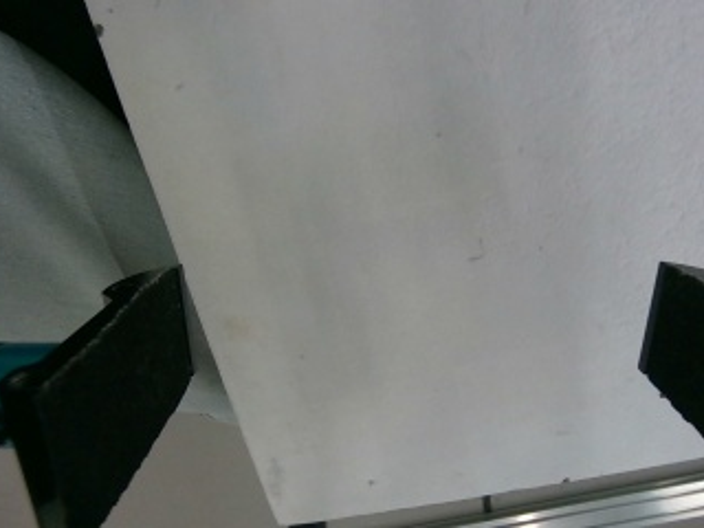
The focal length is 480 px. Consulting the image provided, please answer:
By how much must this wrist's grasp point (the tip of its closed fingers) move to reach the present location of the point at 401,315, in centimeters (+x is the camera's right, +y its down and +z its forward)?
(0.6, 1.2, 6.2)

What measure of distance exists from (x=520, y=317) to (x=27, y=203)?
0.751 feet

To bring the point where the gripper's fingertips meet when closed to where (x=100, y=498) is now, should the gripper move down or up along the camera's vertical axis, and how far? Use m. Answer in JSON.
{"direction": "down", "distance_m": 0.027}

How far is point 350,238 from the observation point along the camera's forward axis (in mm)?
165

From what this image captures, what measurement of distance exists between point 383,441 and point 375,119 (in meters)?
0.12

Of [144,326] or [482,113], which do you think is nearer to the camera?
[144,326]

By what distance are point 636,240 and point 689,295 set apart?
0.315ft

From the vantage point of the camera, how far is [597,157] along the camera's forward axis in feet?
0.52

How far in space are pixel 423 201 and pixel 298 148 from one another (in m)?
0.04

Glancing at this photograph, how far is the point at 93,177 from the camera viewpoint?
0.24 metres

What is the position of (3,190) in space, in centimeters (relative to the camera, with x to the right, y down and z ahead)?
(-16.3, -3.5, 22.6)

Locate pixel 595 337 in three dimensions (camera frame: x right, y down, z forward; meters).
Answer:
(0.092, 0.028, 0.178)

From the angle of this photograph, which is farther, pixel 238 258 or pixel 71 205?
pixel 71 205

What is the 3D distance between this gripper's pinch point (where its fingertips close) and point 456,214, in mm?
61

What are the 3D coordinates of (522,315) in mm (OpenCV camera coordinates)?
(63, 19, 175)

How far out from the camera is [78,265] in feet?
0.79

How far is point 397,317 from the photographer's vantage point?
0.17 m

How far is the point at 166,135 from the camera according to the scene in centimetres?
15.4

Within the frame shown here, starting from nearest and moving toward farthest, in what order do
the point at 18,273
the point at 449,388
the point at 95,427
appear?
the point at 95,427
the point at 449,388
the point at 18,273

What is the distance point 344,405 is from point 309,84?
0.12m

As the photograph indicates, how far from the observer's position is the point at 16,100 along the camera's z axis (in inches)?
8.92

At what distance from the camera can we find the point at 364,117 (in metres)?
0.15

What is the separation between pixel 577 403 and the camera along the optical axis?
18.6 cm

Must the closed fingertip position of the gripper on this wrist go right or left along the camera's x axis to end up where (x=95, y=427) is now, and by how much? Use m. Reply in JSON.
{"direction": "left", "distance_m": 0.048}

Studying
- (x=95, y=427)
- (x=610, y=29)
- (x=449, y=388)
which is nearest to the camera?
(x=95, y=427)

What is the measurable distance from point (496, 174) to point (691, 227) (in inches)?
2.94

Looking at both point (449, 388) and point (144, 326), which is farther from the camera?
point (449, 388)
